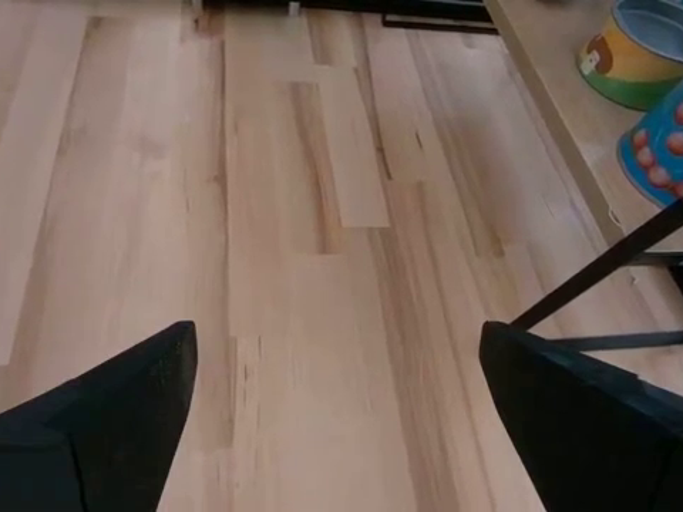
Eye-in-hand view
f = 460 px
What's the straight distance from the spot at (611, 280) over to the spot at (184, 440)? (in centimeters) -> 36.6 centimeters
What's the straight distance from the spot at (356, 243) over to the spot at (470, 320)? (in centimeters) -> 10.6 centimeters
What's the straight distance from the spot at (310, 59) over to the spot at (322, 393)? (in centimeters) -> 35.0 centimeters
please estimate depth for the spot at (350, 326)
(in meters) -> 0.336 meters
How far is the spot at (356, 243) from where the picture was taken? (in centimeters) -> 37.4 centimeters
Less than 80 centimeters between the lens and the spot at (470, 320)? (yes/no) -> yes
